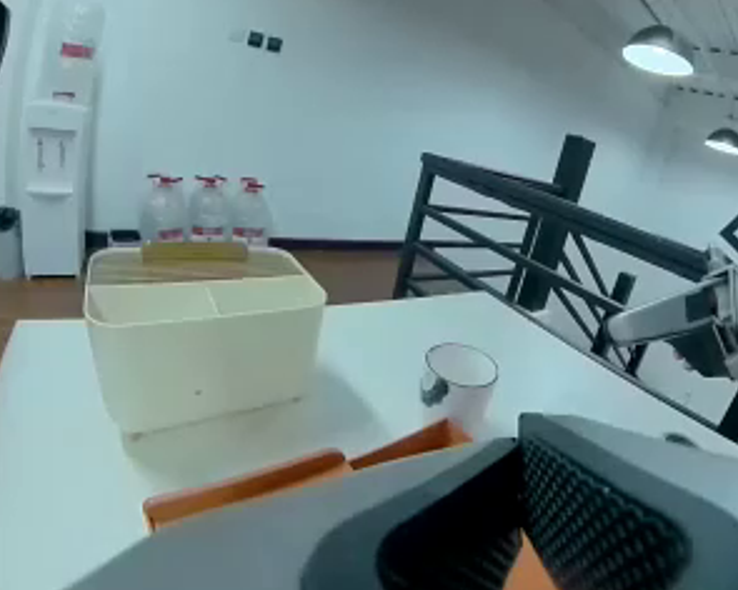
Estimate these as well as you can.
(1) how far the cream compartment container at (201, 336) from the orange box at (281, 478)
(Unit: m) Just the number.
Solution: 0.13
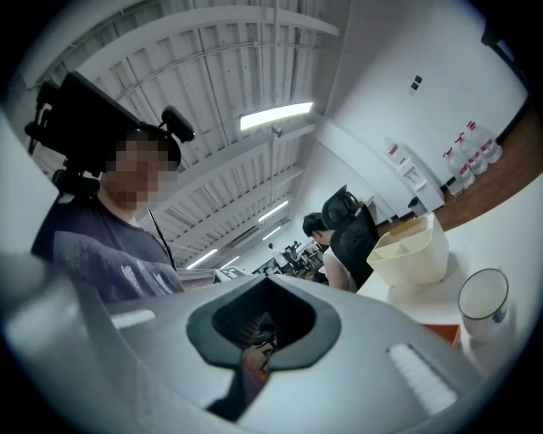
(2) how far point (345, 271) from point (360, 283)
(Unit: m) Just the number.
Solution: 0.12
